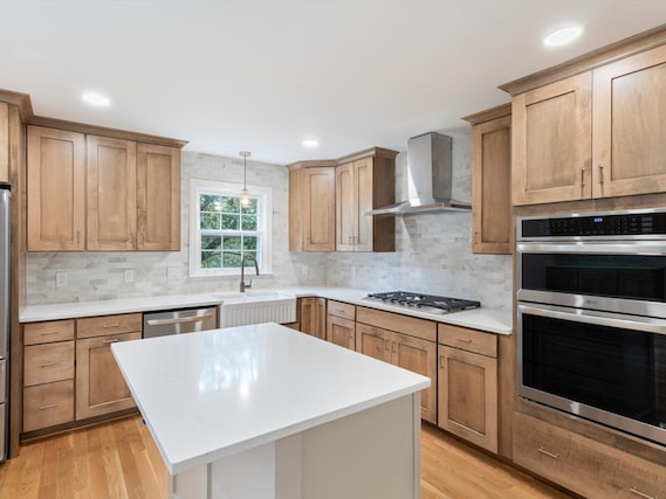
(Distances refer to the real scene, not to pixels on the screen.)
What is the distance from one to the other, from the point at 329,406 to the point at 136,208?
297 centimetres

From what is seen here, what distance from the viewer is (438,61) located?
2.11 metres

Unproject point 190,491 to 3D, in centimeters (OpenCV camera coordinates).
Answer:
(-59, 100, 154)

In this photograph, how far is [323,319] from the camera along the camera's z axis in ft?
13.3

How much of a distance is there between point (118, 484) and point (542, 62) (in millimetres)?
3488

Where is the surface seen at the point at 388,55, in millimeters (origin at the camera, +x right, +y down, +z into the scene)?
(289, -1034, 2026)

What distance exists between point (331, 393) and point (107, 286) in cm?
309

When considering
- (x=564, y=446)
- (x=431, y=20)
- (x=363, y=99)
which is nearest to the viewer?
(x=431, y=20)

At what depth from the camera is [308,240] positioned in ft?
14.7

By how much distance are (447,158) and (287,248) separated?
2.19 m

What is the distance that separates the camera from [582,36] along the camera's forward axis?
186 cm

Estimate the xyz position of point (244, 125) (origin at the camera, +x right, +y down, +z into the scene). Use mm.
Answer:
(-745, -1033, 3119)

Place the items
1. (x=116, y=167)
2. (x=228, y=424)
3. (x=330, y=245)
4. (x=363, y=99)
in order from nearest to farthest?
(x=228, y=424) → (x=363, y=99) → (x=116, y=167) → (x=330, y=245)

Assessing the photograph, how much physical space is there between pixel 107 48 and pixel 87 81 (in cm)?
53

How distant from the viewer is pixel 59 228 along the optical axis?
3.03 m

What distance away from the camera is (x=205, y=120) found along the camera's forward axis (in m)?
3.00

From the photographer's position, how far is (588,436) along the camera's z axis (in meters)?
2.10

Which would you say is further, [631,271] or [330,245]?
[330,245]

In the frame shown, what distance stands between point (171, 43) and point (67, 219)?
2013 mm

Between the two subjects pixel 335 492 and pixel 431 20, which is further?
pixel 431 20

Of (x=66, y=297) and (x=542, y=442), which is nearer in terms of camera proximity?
(x=542, y=442)

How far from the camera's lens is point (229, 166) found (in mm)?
4265

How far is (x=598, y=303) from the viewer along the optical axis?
6.72 ft
